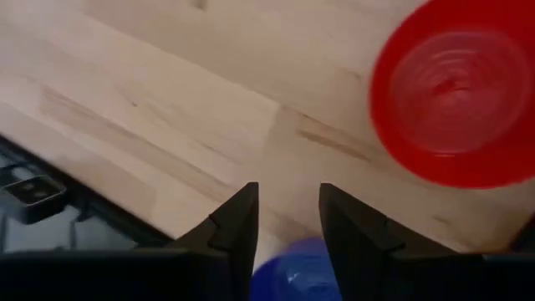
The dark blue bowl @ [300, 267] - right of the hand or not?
Yes.

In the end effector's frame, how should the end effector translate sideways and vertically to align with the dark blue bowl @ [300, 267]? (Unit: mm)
right: 21 / down: 134

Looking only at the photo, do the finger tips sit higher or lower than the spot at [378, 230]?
Higher.

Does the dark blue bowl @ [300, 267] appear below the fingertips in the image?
Yes.

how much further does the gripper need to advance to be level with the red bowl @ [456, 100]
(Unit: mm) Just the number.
98

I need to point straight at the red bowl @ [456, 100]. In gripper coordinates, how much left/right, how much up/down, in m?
right: 0.125 / up: 0.021

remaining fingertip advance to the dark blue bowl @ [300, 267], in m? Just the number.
0.103

